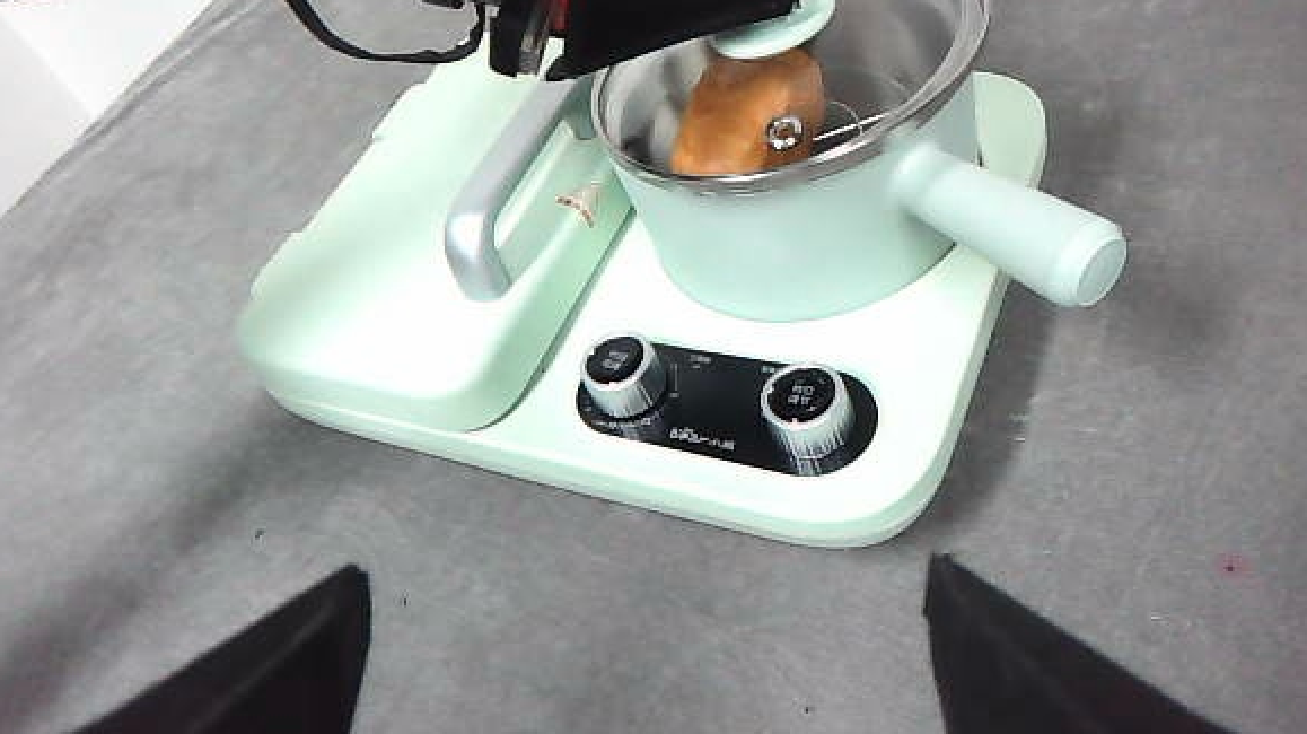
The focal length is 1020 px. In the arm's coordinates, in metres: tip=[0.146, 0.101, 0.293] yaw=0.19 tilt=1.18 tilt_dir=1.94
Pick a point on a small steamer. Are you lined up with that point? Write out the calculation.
Small steamer: at (811, 242)
Spot straight below the gripper: below the picture
Gap right in the picture ≈ 0.004 m
Gap up in the picture ≈ 0.241 m
Picture right, in the arm's axes = (cos(yaw), sin(yaw)) = (cos(0.19), sin(0.19)) = (0.982, 0.189)
Picture up, in the arm's axes = (-sin(yaw), cos(yaw)) = (-0.189, 0.982)
Move = gap right × picture right + gap up × picture up = 0.004 × (0.982, 0.189) + 0.241 × (-0.189, 0.982) = (-0.042, 0.237) m
Goal = tip + move = (0.146, 0.101) + (-0.042, 0.237) = (0.104, 0.338) m
Length of the move = √((-0.042)² + 0.237²) = 0.241 m
Lined up (within 0.02 m)? 0.241 ≥ 0.02, so no
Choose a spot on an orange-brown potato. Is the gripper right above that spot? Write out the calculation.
Orange-brown potato: at (746, 114)
Spot straight below the gripper: below the picture
Gap right in the picture ≈ -0.009 m
Gap up in the picture ≈ 0.283 m
Picture right, in the arm's axes = (cos(yaw), sin(yaw)) = (cos(0.19), sin(0.19)) = (0.982, 0.189)
Picture up, in the arm's axes = (-sin(yaw), cos(yaw)) = (-0.189, 0.982)
Move = gap right × picture right + gap up × picture up = -0.009 × (0.982, 0.189) + 0.283 × (-0.189, 0.982) = (-0.062, 0.276) m
Goal = tip + move = (0.146, 0.101) + (-0.062, 0.276) = (0.084, 0.377) m
Length of the move = √((-0.062)² + 0.276²) = 0.283 m
Lined up (within 0.02 m)? 0.283 ≥ 0.02, so no
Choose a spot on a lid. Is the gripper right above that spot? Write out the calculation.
Lid: at (888, 7)
Spot straight below the gripper: below the picture
Gap right in the picture ≈ 0.054 m
Gap up in the picture ≈ 0.329 m
Picture right, in the arm's axes = (cos(yaw), sin(yaw)) = (cos(0.19), sin(0.19)) = (0.982, 0.189)
Picture up, in the arm's axes = (-sin(yaw), cos(yaw)) = (-0.189, 0.982)
Move = gap right × picture right + gap up × picture up = 0.054 × (0.982, 0.189) + 0.329 × (-0.189, 0.982) = (-0.009, 0.333) m
Goal = tip + move = (0.146, 0.101) + (-0.009, 0.333) = (0.137, 0.434) m
Length of the move = √((-0.009)² + 0.333²) = 0.333 m
Lined up (within 0.02 m)? 0.333 ≥ 0.02, so no
